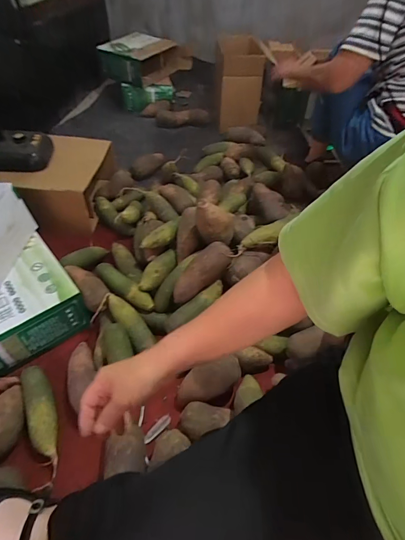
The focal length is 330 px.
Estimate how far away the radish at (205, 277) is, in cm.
80.6
